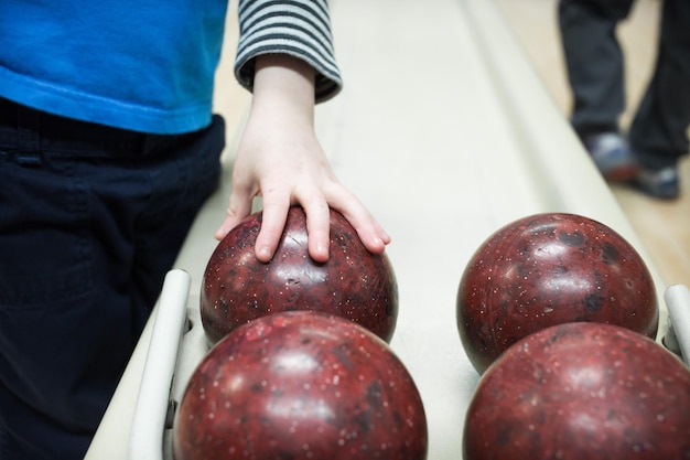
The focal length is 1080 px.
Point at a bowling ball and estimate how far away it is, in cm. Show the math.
Location: (551, 284)
Endpoints: (456, 301), (646, 266)
Span in pixels = sqrt((646 - 456)^2 + (301 - 266)^2) = 193 px
True span: about 13.1 cm
Depth = focal length * true span / span in pixels = 1080 * 13.1 / 193 = 73.3 cm
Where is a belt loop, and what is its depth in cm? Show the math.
Location: (28, 135)
Endpoints: (27, 107), (30, 163)
Span in pixels = sqrt((30 - 27)^2 + (163 - 107)^2) = 56 px
True span: about 4.7 cm
Depth = focal length * true span / span in pixels = 1080 * 4.7 / 56 = 90.6 cm
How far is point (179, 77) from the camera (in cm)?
95.9
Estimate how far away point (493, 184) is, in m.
1.071
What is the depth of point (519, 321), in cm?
72.2
